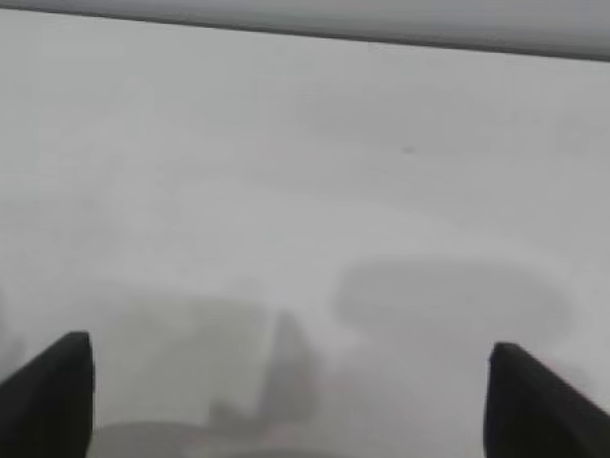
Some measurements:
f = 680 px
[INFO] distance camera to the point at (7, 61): 420 mm
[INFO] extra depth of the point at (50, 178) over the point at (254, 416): 61 mm
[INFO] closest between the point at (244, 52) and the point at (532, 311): the point at (532, 311)
